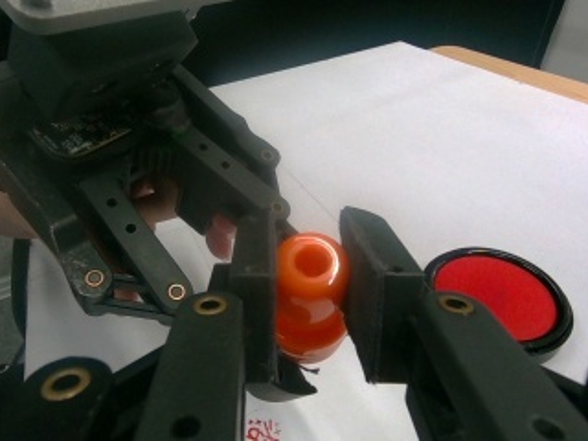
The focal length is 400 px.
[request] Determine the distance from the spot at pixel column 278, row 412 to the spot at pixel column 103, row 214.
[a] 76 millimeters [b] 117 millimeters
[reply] [b] 117 millimeters
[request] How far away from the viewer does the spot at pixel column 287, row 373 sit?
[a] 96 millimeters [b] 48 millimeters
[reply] [a] 96 millimeters
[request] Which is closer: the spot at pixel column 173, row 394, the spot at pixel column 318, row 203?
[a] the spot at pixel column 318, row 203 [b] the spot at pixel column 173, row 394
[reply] [b] the spot at pixel column 173, row 394
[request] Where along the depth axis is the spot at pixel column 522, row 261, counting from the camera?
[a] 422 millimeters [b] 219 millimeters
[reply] [b] 219 millimeters
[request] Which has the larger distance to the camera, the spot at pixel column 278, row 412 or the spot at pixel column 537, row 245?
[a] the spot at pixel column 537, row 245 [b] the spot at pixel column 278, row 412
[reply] [a] the spot at pixel column 537, row 245
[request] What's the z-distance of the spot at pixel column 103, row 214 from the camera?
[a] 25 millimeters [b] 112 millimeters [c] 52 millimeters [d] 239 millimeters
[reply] [b] 112 millimeters
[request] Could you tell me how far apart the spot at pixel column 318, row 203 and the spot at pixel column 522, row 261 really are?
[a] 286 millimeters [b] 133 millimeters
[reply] [b] 133 millimeters
